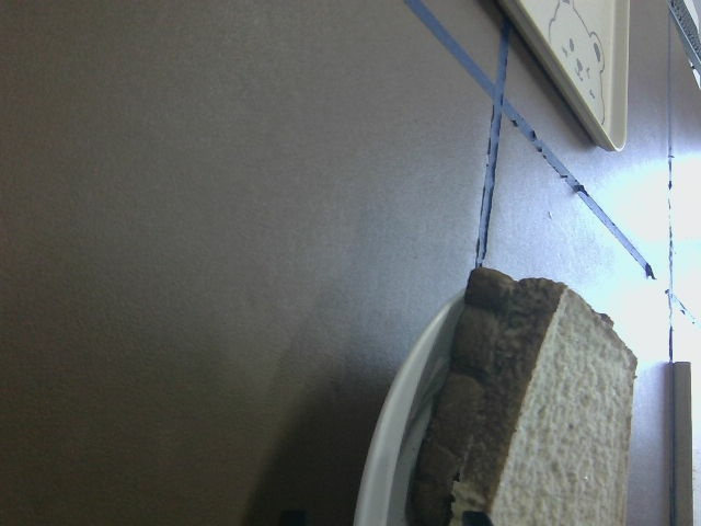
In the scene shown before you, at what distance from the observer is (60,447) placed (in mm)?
124

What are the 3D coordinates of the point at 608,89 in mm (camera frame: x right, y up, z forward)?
(229, 156, 451)

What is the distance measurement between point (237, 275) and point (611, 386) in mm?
159

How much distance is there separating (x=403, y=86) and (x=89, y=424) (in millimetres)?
188

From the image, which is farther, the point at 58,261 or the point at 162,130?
the point at 162,130

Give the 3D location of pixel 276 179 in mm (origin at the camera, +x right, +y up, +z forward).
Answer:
(-26, 30, 179)

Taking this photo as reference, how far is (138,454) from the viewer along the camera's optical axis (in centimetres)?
13.7

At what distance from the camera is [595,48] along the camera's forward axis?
42.7cm

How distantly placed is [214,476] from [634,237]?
0.465 m

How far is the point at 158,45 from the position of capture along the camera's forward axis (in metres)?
0.150

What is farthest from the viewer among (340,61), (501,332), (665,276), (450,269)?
(665,276)

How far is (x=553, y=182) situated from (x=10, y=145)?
323mm

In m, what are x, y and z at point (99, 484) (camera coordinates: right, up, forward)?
(-0.064, -0.056, 0.129)

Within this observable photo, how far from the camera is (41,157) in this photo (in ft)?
0.410

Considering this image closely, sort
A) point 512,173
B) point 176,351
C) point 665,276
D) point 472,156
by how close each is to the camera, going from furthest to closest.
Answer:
point 665,276
point 512,173
point 472,156
point 176,351

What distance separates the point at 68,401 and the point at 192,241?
5.4 centimetres

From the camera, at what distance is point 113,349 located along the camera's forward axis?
0.134 metres

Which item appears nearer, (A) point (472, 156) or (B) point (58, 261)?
(B) point (58, 261)

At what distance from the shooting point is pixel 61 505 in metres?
0.123

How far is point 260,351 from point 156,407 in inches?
1.47

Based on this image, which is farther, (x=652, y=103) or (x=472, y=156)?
(x=652, y=103)

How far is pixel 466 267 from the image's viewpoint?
0.265 m

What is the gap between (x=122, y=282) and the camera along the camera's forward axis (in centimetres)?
13.8
